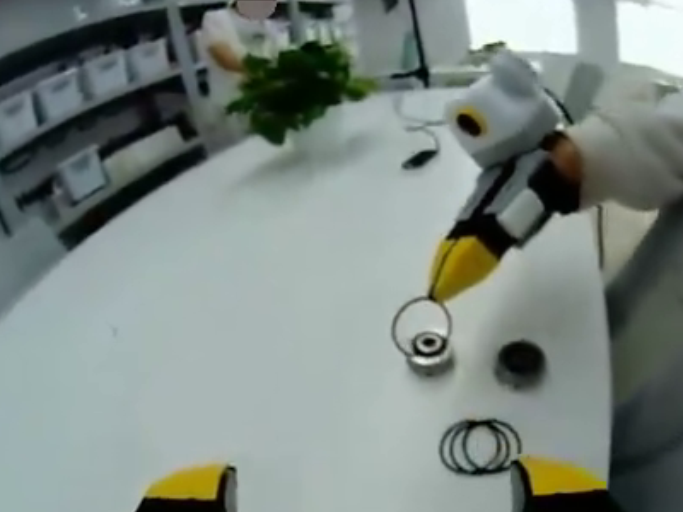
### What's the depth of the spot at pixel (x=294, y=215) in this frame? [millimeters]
614 millimeters

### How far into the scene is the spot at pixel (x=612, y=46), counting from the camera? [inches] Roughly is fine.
126 inches

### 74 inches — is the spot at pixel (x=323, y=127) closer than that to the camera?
yes

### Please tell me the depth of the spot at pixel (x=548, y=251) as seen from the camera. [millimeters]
390 millimeters

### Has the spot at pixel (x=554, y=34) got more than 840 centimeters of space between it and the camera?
no

